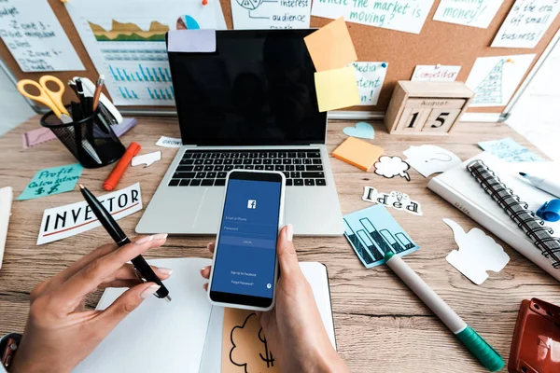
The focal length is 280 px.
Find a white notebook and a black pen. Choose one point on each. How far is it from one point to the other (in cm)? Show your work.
White notebook: at (491, 210), depth ≈ 36.2 cm
Black pen: at (123, 241), depth ≈ 28.6 cm
Gap in the image plane ≈ 43.6 cm
Depth gap = 36.2 - 28.6 = 7.6 cm
Distance = √(gap in the image plane² + depth gap²) = √(43.6² + 7.6²) = 44.3 cm
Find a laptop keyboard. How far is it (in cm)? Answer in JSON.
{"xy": [250, 160], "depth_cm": 44.9}
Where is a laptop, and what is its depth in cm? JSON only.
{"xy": [246, 132], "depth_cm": 47.5}
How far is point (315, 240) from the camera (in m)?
0.357
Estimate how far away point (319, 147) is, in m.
0.476
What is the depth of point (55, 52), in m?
0.509
